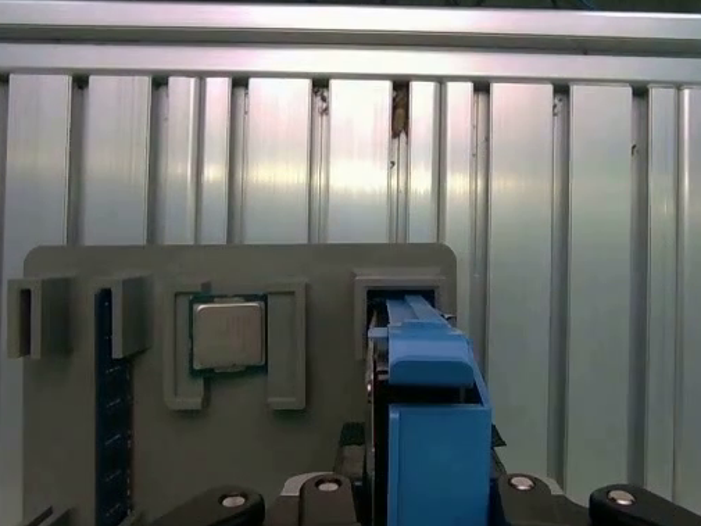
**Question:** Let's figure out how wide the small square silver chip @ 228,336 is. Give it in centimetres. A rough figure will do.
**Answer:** 3 cm

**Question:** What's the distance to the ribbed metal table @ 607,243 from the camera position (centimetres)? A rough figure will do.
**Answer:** 27 cm

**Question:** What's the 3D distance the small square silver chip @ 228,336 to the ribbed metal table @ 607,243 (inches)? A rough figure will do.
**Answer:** 7 in

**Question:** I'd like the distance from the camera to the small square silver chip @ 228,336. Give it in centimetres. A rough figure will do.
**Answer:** 25 cm

